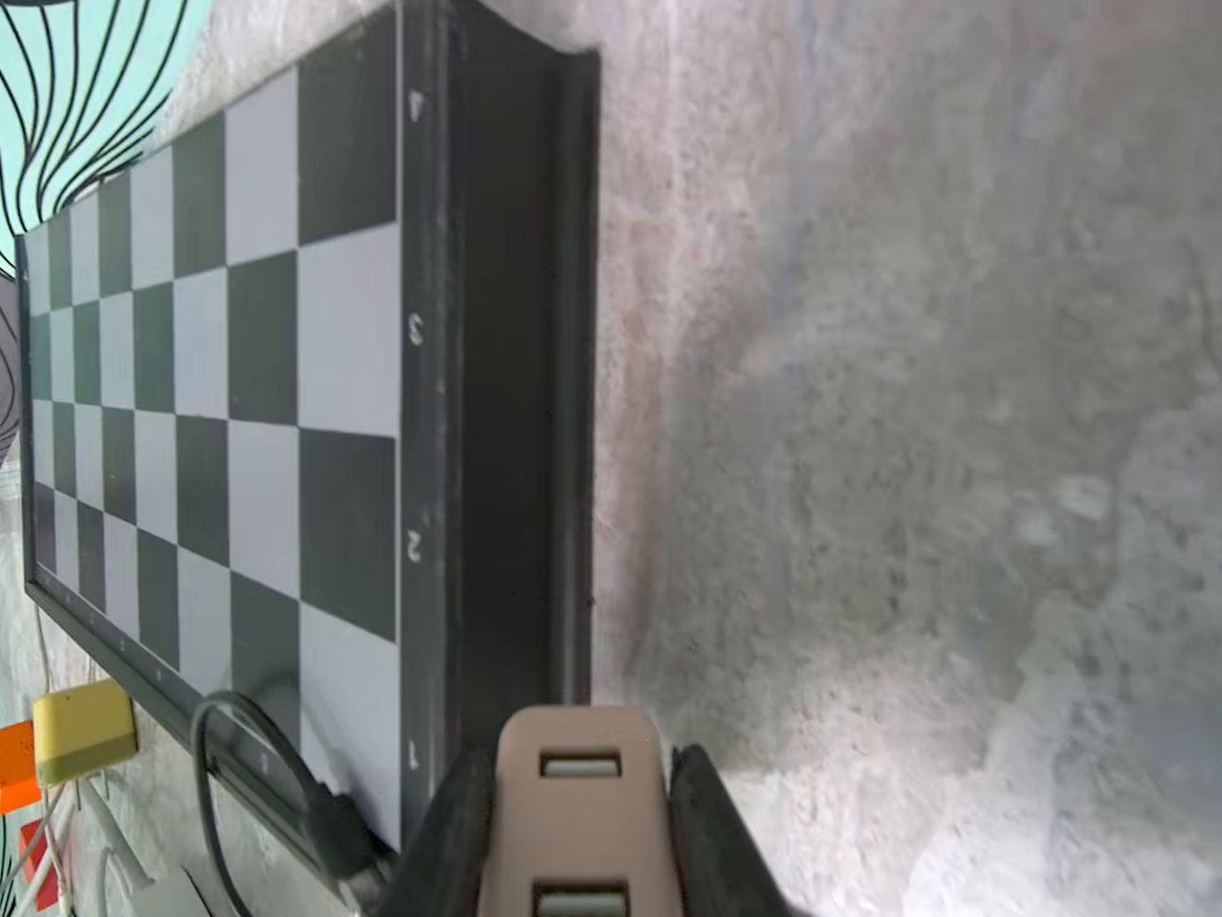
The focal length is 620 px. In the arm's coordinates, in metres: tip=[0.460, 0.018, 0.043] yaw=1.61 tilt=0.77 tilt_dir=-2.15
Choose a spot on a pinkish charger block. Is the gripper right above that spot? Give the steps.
Pinkish charger block: pixel (580, 848)
Going straight down, the gripper lands at: (575, 780)
Error right in the image ~ 0.010 m
Error up in the image ~ 0.002 m
Image right, in the arm's axes = (cos(yaw), sin(yaw)) = (cos(1.61), sin(1.61)) = (-0.039, 0.999)
Image up, in the arm's axes = (-sin(yaw), cos(yaw)) = (-0.999, -0.039)
Move = error right * image right + error up * image up = 0.010 * (-0.039, 0.999) + 0.002 * (-0.999, -0.039) = (-0.002, 0.010) m
New position = tip + move = (0.460, 0.018) + (-0.002, 0.010) = (0.458, 0.028) m
Distance to move = sqrt((-0.002)**2 + 0.010**2) = 0.010 m
Lined up (within 0.02 m)? 0.010 < 0.02, so yes
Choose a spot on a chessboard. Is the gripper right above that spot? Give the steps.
Chessboard: pixel (243, 339)
Going straight down, the gripper lands at: (575, 780)
Error right in the image ~ -0.115 m
Error up in the image ~ 0.068 m
Image right, in the arm's axes = (cos(yaw), sin(yaw)) = (cos(1.61), sin(1.61)) = (-0.039, 0.999)
Image up, in the arm's axes = (-sin(yaw), cos(yaw)) = (-0.999, -0.039)
Move = error right * image right + error up * image up = -0.115 * (-0.039, 0.999) + 0.068 * (-0.999, -0.039) = (-0.063, -0.118) m
New position = tip + move = (0.460, 0.018) + (-0.063, -0.118) = (0.397, -0.100) m
Distance to move = sqrt((-0.063)**2 + (-0.118)**2) = 0.134 m
Lined up (within 0.02 m)? 0.134 >= 0.02, so no
